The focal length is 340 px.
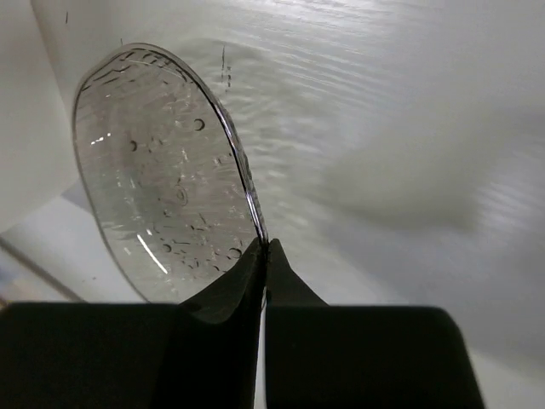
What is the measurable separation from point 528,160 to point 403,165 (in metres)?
0.040

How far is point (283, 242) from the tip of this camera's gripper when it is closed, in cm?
3.9

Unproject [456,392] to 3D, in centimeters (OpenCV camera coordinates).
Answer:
(1.5, 1.7, 2.9)

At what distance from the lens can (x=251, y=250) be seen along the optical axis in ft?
0.401

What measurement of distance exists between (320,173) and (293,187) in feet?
0.059

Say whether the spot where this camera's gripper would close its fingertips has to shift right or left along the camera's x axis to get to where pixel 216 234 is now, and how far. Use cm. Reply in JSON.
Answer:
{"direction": "left", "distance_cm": 2.6}

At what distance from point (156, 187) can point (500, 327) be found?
174mm

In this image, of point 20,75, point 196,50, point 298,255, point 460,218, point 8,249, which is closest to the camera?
point 460,218

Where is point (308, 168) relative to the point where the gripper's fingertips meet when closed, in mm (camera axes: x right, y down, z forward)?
(19, -35, 6)

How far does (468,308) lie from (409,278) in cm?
2.7

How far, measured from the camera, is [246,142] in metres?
0.167

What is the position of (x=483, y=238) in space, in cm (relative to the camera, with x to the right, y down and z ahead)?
(7.8, 1.4, 12.8)

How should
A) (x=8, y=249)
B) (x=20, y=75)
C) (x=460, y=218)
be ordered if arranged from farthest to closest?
(x=8, y=249) > (x=20, y=75) > (x=460, y=218)

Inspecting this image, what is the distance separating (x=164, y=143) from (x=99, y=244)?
0.673ft

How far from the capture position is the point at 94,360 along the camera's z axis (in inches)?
1.20

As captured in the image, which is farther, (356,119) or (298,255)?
(298,255)

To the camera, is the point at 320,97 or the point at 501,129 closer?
the point at 501,129

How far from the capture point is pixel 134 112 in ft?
0.539

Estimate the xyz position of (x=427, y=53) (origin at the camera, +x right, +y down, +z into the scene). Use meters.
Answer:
(0.049, -0.049, 0.109)

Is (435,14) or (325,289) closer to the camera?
(435,14)

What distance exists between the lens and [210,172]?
159mm

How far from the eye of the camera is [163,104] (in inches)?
6.15

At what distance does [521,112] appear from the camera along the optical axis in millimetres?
103

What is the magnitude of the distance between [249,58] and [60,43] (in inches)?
5.64

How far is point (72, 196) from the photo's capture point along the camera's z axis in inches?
11.85

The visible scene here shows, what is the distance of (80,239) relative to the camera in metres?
0.336

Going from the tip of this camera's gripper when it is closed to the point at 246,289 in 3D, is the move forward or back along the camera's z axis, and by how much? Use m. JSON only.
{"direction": "back", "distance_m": 0.062}
